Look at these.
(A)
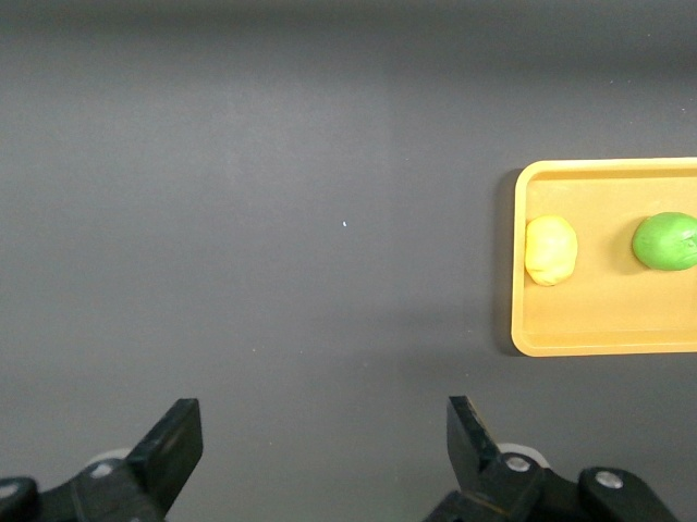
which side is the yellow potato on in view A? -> right
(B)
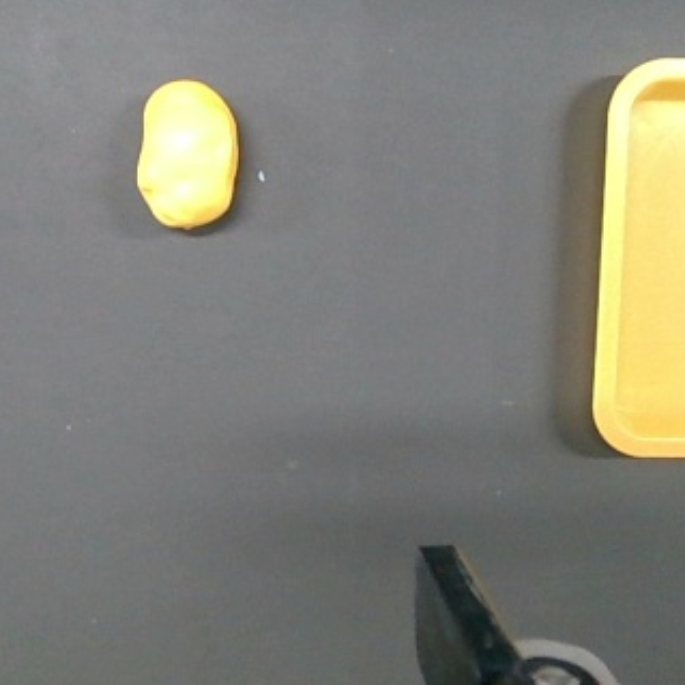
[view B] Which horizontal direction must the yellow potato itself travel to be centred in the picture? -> right
